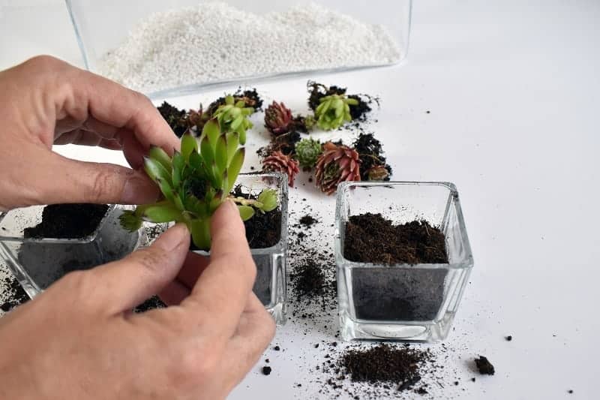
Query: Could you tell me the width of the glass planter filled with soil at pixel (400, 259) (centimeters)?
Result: 6.9
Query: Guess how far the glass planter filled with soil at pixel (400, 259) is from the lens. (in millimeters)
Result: 402
